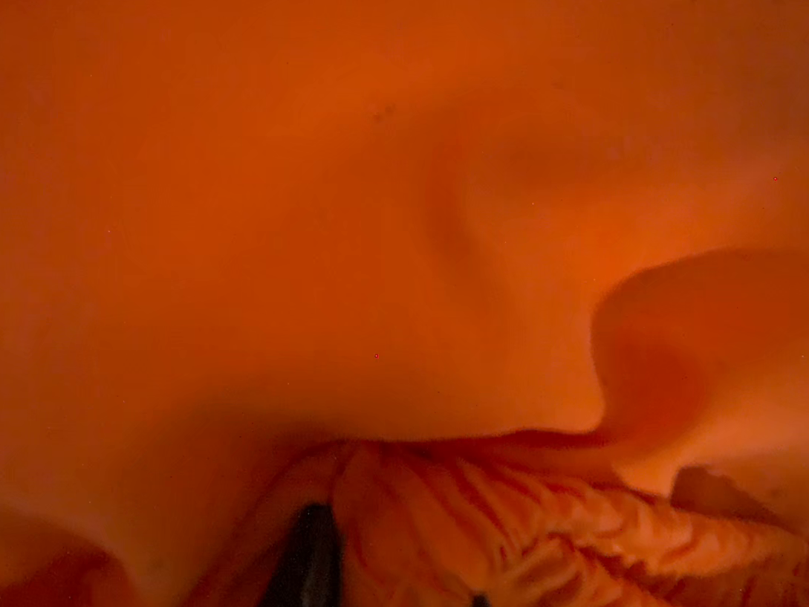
- What is the depth gap between the gripper fingertips and the orange shorts at pixel <368, 113>, along the approach direction only?
- 1.4 centimeters.
- Shift the hand to face the orange shorts at pixel <368, 113>: how much over and up or down?
- Left by 0.2 centimeters / up by 7.0 centimeters.
